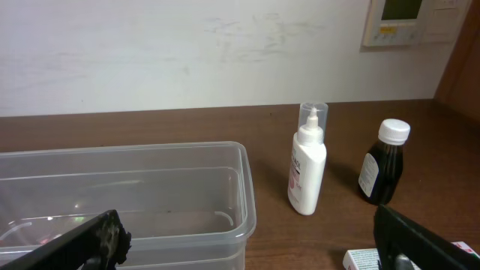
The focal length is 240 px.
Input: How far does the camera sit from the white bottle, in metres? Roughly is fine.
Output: 0.27 metres.
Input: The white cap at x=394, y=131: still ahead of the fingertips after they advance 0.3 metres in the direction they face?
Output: No.
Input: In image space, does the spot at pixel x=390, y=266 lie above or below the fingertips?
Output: Below.
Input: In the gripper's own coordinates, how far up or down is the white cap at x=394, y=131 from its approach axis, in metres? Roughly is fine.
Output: Down 0.04 metres.
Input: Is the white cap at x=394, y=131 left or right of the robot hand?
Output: Right.
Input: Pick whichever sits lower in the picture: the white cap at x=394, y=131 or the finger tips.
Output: The finger tips.
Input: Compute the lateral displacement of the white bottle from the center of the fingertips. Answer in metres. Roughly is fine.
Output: Right 0.08 metres.
